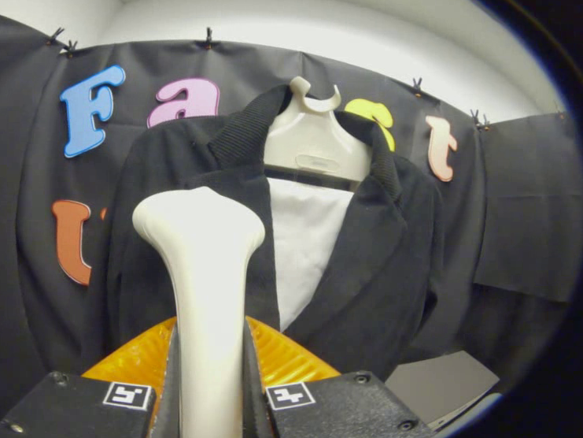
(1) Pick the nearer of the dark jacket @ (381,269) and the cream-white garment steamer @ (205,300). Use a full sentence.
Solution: Looking at the dark jacket @ (381,269) and the cream-white garment steamer @ (205,300), the camera sits closer to the cream-white garment steamer.
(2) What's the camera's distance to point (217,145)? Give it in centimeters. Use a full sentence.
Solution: Along the camera's viewing axis, point (217,145) is 21.6 cm out.
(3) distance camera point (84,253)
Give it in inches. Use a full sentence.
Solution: From where the picture was taken, point (84,253) is about 22.0 in away.
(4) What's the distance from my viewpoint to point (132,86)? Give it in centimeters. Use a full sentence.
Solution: The z-distance from the camera to point (132,86) is 58.4 cm.
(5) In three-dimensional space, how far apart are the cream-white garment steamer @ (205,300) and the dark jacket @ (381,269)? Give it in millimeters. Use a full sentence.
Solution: A straight line from the cream-white garment steamer @ (205,300) to the dark jacket @ (381,269) would be 197 mm long.
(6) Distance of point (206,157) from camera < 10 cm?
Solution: nope
